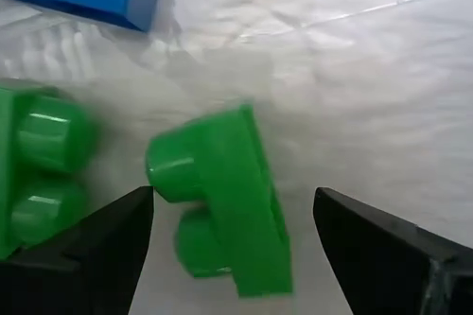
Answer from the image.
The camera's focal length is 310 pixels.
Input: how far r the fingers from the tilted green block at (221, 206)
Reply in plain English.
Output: 9 mm in a straight line.
